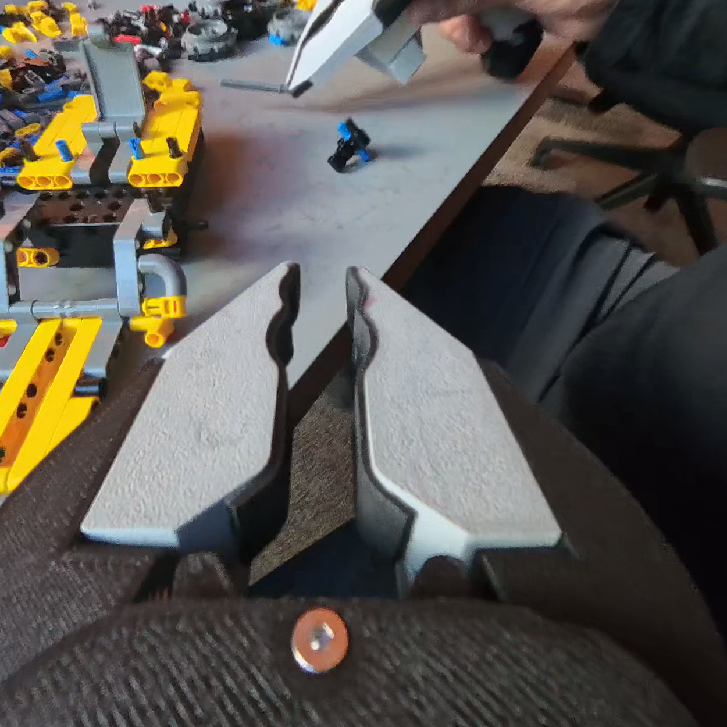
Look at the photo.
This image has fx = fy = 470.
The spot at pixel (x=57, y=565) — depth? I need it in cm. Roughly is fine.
6 cm.
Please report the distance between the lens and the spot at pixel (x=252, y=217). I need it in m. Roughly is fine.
0.22 m.
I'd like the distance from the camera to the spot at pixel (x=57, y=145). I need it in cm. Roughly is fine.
18 cm.
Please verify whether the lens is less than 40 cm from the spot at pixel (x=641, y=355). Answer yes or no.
Yes.
